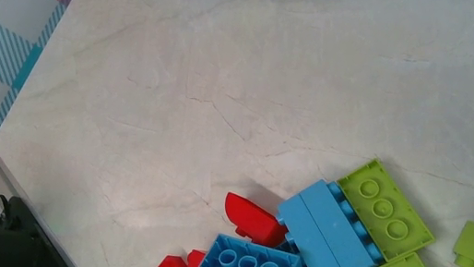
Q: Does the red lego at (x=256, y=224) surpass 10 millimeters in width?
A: Yes.
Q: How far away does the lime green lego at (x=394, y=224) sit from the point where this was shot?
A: The lime green lego at (x=394, y=224) lies at roughly 239 millimeters from the camera.
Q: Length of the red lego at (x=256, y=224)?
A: Tip to tip, the red lego at (x=256, y=224) measures about 51 millimeters.
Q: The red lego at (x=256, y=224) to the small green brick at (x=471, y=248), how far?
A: The Euclidean distance from the red lego at (x=256, y=224) to the small green brick at (x=471, y=248) measures 128 millimeters.
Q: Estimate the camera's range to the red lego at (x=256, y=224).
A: From the look of it, the red lego at (x=256, y=224) is 269 millimeters from the camera.
